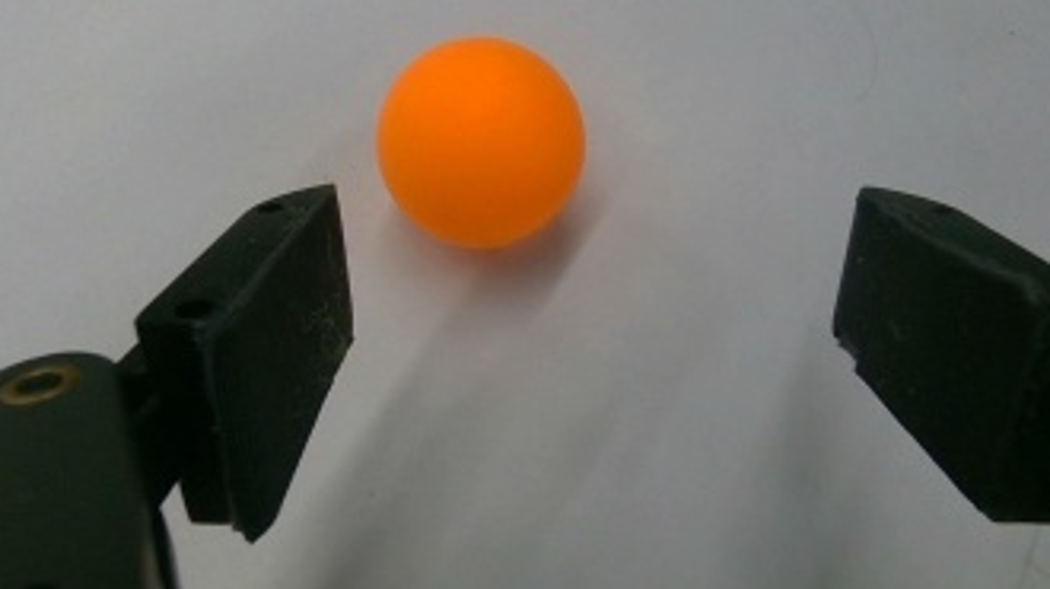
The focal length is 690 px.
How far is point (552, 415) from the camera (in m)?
0.134
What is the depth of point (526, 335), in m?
0.141
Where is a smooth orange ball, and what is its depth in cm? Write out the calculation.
Location: (482, 122)
Edge pixels: (482, 39), (482, 246)
Apparent size = 246 - 39 = 207 px
Physical size ≈ 3.7 cm
Depth = focal length * physical size / apparent size = 690 * 3.7 / 207 = 12.3 cm
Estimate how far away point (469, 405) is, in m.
0.134
